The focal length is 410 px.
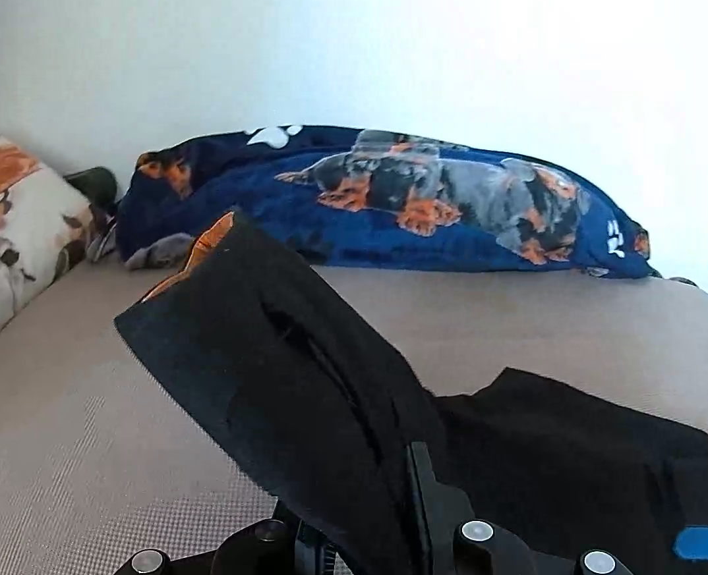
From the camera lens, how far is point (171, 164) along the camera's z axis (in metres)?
0.518

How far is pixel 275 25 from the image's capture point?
53.7cm

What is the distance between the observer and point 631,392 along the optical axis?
0.326 metres

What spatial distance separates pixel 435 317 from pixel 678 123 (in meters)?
0.720

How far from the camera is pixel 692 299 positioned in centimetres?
57.7

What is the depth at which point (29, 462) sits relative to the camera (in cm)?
20.9

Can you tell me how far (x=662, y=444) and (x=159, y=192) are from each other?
0.634 m

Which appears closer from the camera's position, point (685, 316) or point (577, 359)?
point (577, 359)

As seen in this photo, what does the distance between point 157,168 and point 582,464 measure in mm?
588

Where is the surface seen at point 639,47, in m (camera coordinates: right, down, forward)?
(0.526, -0.489, 0.530)

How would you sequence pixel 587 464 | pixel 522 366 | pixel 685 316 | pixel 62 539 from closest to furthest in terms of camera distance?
pixel 62 539 < pixel 587 464 < pixel 522 366 < pixel 685 316

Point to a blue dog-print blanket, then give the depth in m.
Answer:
(403, 204), 0.510 m

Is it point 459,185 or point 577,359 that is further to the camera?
point 459,185

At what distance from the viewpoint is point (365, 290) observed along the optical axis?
469 mm

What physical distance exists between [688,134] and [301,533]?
38.28 inches

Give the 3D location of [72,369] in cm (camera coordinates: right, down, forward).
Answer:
(-26.3, 6.6, 30.6)

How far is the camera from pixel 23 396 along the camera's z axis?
10.49 inches

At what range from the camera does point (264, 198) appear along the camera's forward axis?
498 mm

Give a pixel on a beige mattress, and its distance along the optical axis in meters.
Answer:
[40,468], 0.207 meters
